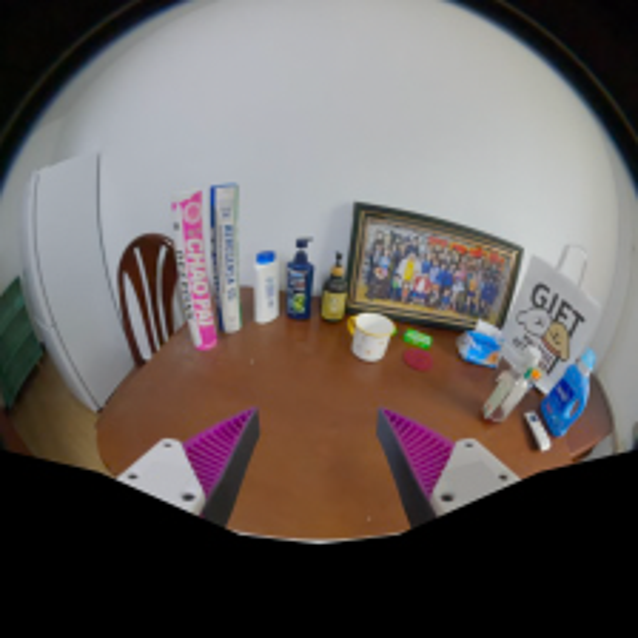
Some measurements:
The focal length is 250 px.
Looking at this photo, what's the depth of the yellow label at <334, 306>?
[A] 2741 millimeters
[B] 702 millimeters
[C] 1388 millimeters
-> B
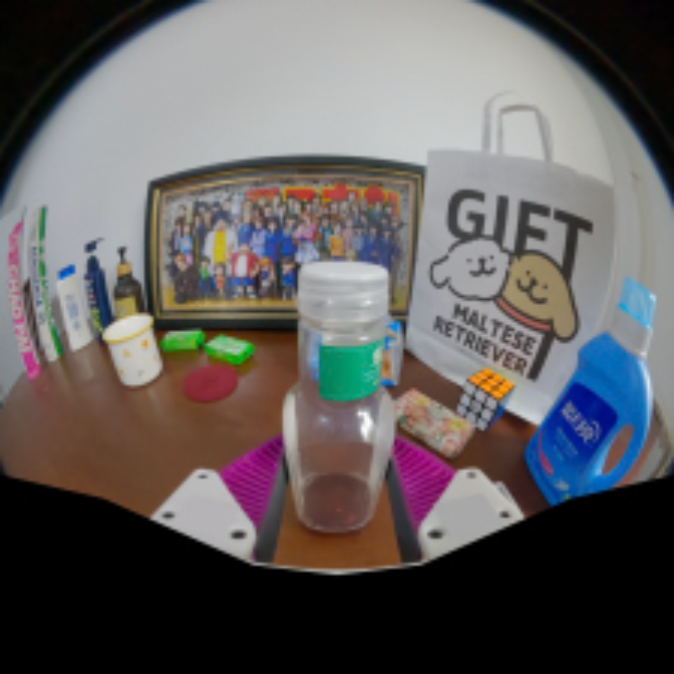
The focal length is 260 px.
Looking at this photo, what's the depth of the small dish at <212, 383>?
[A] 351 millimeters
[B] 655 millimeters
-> A
